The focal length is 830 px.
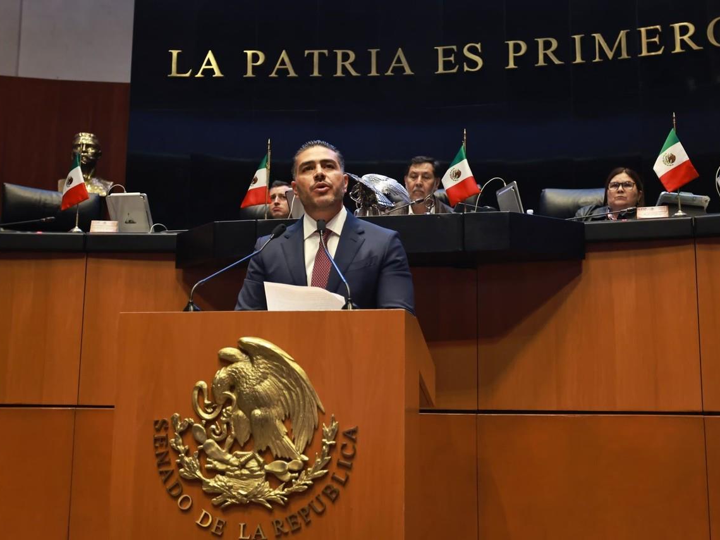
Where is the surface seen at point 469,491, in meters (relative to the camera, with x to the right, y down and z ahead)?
(0.44, 0.90, 3.34)

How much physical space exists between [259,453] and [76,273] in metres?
2.07

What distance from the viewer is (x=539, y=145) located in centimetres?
676

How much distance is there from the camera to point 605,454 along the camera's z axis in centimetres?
323

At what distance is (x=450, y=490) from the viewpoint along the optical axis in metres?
3.35

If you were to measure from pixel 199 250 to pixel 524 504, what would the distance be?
5.75 feet

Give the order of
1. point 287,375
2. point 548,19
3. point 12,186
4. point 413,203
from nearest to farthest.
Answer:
point 287,375
point 413,203
point 12,186
point 548,19

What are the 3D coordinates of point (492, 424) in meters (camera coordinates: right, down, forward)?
(0.54, 0.64, 3.39)

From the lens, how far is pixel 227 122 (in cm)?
715

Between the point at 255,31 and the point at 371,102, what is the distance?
122 cm

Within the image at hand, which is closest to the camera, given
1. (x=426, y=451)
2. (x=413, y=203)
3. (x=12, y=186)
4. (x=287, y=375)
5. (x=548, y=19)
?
(x=287, y=375)

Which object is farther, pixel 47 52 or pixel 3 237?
pixel 47 52

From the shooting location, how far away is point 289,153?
23.2 ft

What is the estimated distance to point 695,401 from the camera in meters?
3.17

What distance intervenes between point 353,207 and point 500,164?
1.38 m

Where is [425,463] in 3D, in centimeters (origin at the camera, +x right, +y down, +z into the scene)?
(27, 79, 338)

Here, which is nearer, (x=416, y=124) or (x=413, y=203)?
(x=413, y=203)

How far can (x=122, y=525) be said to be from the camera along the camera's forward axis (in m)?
2.12

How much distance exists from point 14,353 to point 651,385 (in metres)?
2.74

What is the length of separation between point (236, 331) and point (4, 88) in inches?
255

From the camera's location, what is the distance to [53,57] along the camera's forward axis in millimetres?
7910

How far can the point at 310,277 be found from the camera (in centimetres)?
281

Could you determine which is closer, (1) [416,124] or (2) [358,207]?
(2) [358,207]
